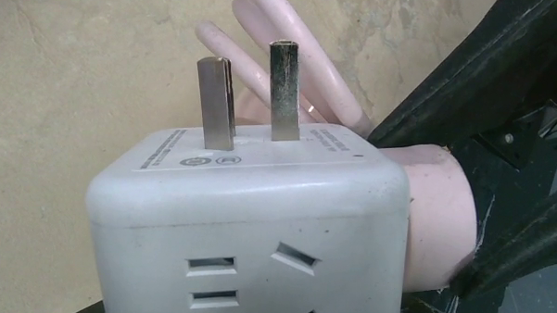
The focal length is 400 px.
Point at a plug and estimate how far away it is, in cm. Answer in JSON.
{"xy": [248, 216], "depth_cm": 6.4}
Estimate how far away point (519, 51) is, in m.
0.097
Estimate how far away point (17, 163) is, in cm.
24.2
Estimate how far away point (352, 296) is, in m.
0.070
